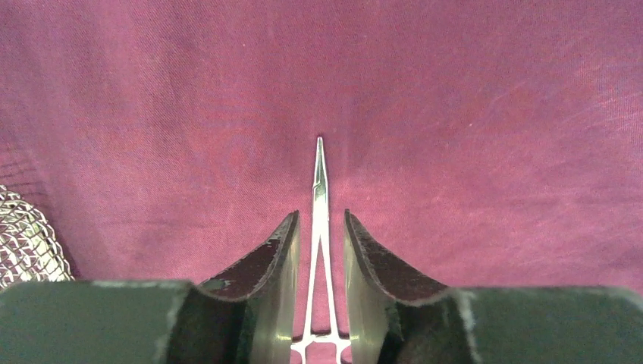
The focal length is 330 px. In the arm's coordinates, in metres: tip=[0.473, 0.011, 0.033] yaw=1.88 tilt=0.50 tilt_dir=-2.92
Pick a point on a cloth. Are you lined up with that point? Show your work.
Cloth: at (467, 98)
Going straight down, the gripper lands at: (319, 203)
Error right in the image ≈ 0.067 m
Error up in the image ≈ 0.052 m
Image right, in the arm's axes = (cos(yaw), sin(yaw)) = (cos(1.88), sin(1.88)) = (-0.304, 0.953)
Image up, in the arm's axes = (-sin(yaw), cos(yaw)) = (-0.953, -0.304)
Move = error right × image right + error up × image up = 0.067 × (-0.304, 0.953) + 0.052 × (-0.953, -0.304) = (-0.070, 0.048) m
Target = tip + move = (0.473, 0.011) + (-0.070, 0.048) = (0.403, 0.059) m
Distance to move = √((-0.070)² + 0.048²) = 0.085 m
Lined up (within 0.02 m)? 0.085 ≥ 0.02, so no
